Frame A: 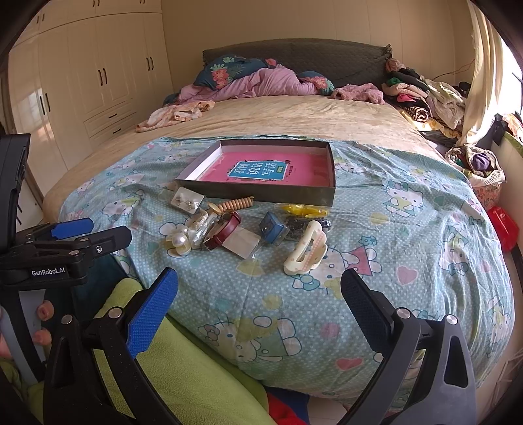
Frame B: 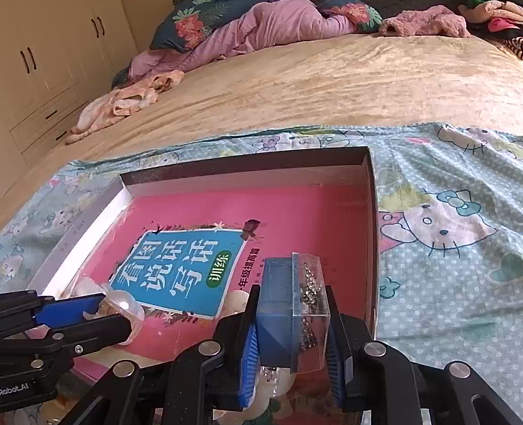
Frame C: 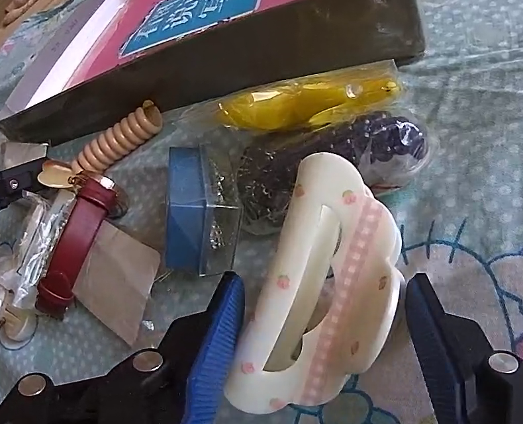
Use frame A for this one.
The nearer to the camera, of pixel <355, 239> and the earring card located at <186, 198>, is pixel <355, 239>.
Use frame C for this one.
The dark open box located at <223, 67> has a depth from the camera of 18 cm.
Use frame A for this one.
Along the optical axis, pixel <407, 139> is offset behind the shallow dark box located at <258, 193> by 27 cm.
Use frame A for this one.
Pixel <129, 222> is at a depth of 36 cm.
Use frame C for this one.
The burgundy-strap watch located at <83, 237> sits 17 cm from the camera.
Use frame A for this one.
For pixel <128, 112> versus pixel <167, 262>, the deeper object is pixel <128, 112>.
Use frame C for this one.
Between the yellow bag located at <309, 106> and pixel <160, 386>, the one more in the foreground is pixel <160, 386>.
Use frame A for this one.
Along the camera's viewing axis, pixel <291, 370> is 20 cm out.
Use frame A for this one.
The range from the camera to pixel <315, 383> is 19 cm.
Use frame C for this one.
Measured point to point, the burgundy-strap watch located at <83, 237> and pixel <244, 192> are 8 cm apart.
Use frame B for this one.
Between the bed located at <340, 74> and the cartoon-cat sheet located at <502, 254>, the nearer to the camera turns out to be the cartoon-cat sheet.
